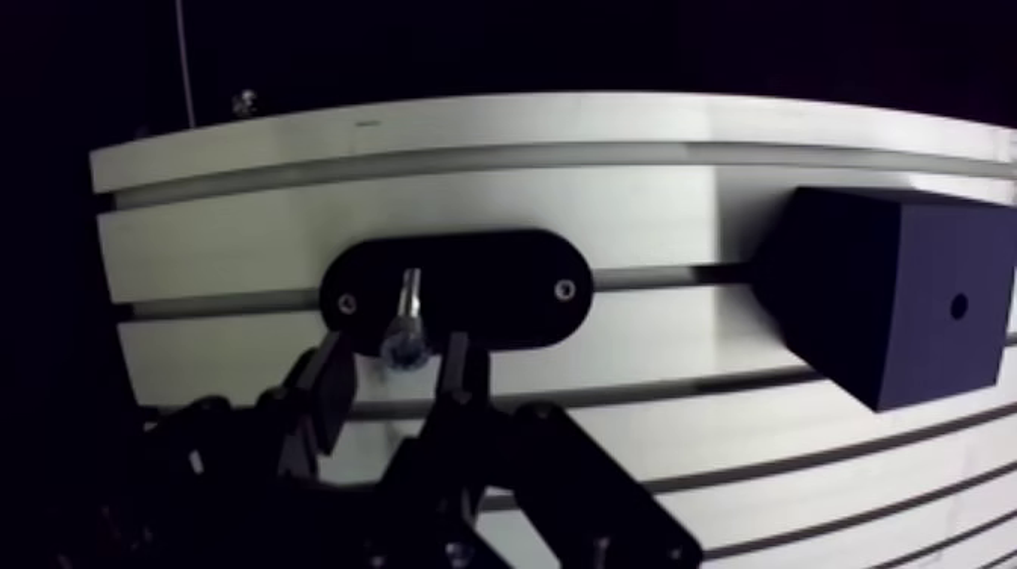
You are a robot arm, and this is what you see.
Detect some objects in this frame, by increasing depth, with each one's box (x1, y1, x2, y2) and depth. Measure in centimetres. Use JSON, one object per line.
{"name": "black box", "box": [751, 188, 1017, 410], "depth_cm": 16.1}
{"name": "metal bolt", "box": [380, 268, 430, 371], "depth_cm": 17.3}
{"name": "metal bolt", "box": [232, 89, 257, 118], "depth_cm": 20.5}
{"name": "black oval plate", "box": [319, 230, 593, 356], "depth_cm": 21.5}
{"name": "metal bolt", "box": [554, 278, 577, 301], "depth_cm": 21.8}

